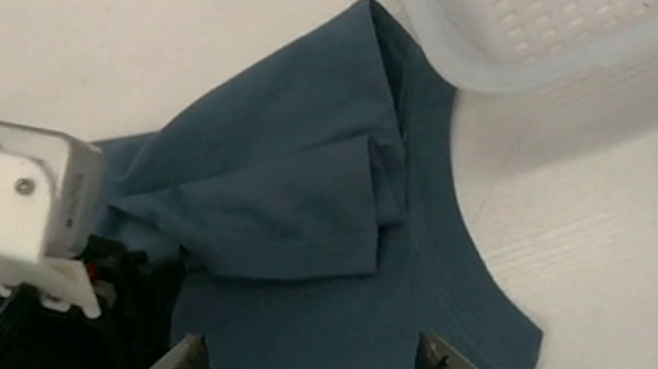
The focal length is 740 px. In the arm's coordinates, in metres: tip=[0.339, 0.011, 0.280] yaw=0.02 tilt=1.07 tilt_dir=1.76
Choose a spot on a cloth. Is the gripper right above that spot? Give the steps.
Cloth: at (302, 181)
Going straight down, the gripper lands at: (464, 359)
Error right in the picture ≈ -0.082 m
Error up in the picture ≈ 0.097 m
Picture right, in the arm's axes = (cos(yaw), sin(yaw)) = (cos(0.02), sin(0.02)) = (1.000, 0.020)
Picture up, in the arm's axes = (-sin(yaw), cos(yaw)) = (-0.020, 1.000)
Move = error right × picture right + error up × picture up = -0.082 × (1.000, 0.020) + 0.097 × (-0.020, 1.000) = (-0.084, 0.095) m
Target = tip + move = (0.339, 0.011) + (-0.084, 0.095) = (0.255, 0.106) m
Distance to move = √((-0.084)² + 0.095²) = 0.127 m
Lined up (within 0.02 m)? 0.127 ≥ 0.02, so no
